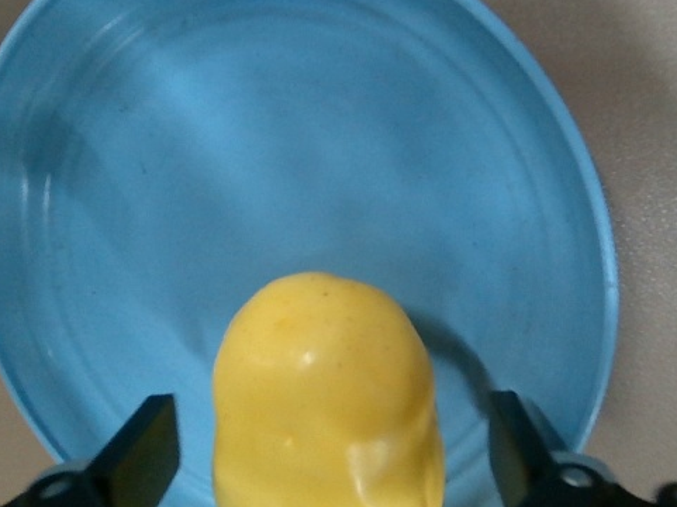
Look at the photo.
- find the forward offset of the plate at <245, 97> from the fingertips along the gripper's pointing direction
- Approximately 1.2 cm.
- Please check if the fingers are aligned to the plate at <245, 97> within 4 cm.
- No.
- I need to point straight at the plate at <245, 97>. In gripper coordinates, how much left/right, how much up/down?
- 2.6 cm to the left, then 9.6 cm up.
